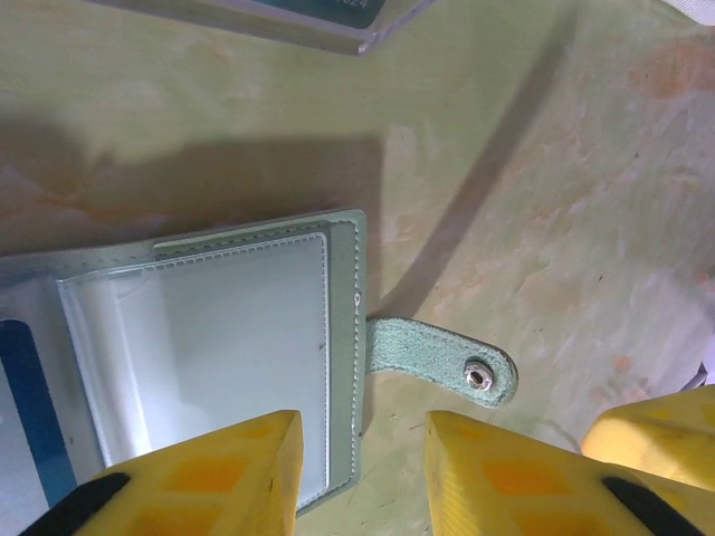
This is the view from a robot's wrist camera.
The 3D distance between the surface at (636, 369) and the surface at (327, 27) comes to 38.3 cm.
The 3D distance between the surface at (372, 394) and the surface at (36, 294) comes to 11.3 cm.
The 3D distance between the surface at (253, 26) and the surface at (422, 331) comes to 9.6 cm.
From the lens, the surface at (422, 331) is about 13.9 cm away.
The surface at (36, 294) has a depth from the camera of 8.1 cm.
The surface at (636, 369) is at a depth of 36.7 cm.
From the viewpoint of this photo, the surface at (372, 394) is 16.3 cm away.
